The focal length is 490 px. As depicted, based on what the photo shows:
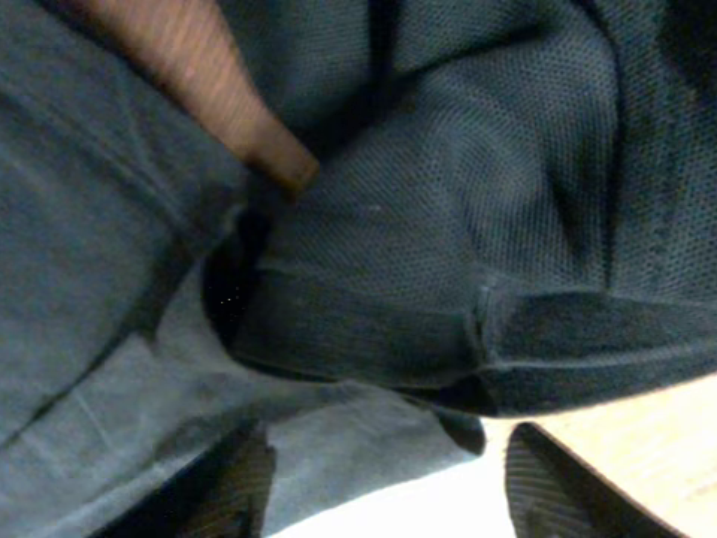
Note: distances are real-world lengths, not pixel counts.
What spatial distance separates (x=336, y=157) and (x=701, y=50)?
57 mm

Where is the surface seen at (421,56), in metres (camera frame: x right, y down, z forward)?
(0.011, -0.036, 0.081)

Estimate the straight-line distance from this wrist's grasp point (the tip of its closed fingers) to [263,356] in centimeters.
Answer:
3.0

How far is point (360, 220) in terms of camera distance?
0.266 feet

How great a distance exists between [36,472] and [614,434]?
0.203 m

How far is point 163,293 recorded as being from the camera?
13.7 centimetres

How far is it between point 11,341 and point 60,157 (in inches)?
2.93

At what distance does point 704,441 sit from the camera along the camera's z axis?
0.114 m

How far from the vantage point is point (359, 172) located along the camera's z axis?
0.081 meters

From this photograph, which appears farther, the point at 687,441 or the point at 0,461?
the point at 0,461

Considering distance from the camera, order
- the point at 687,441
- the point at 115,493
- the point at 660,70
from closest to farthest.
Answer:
1. the point at 660,70
2. the point at 687,441
3. the point at 115,493

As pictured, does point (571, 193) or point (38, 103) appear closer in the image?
point (571, 193)

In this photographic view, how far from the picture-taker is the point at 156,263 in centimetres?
13.4

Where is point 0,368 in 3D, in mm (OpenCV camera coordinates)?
(-122, 34, 172)

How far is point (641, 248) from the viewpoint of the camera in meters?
0.068

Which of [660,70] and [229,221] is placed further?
[229,221]

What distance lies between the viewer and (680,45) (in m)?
0.066

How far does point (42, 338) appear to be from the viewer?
160mm

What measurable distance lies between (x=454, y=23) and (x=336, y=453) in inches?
4.58

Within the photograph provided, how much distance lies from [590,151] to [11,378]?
0.631ft

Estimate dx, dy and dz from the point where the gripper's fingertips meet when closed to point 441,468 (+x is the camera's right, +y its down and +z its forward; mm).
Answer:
(18, 22, 41)

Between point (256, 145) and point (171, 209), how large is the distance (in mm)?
28

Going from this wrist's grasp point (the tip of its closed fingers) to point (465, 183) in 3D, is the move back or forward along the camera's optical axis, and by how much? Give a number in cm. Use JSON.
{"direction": "back", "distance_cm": 1.8}

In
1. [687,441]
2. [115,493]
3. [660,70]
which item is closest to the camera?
[660,70]

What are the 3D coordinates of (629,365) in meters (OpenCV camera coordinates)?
(0.052, 0.019, 0.090)

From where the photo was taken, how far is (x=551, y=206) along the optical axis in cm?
7.6

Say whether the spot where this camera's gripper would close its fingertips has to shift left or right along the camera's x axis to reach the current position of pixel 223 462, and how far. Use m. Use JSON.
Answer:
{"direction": "left", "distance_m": 0.026}
